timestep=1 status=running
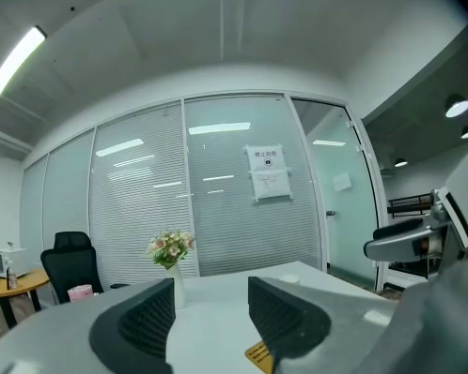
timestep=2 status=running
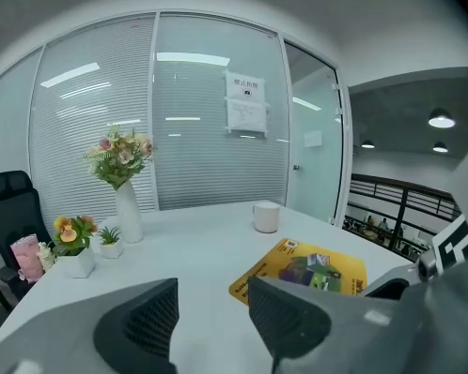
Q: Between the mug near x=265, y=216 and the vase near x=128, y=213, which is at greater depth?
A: the mug
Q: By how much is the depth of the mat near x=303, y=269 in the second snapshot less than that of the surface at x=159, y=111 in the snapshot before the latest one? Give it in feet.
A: 3.2 feet
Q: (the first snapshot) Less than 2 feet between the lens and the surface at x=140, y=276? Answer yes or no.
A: no
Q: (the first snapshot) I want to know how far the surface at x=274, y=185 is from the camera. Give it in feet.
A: approximately 3.8 feet
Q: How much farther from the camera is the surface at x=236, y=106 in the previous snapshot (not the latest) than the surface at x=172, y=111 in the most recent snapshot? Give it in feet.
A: 1.6 feet
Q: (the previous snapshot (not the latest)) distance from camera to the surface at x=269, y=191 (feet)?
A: approximately 3.8 feet
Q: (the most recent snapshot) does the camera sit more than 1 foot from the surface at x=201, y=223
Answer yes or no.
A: yes
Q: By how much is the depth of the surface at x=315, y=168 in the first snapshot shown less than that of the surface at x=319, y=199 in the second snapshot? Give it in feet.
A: 2.2 feet
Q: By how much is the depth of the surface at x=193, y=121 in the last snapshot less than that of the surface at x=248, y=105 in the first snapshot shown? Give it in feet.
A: 1.5 feet
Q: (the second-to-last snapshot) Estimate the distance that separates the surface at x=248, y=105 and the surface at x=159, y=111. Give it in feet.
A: approximately 2.9 feet
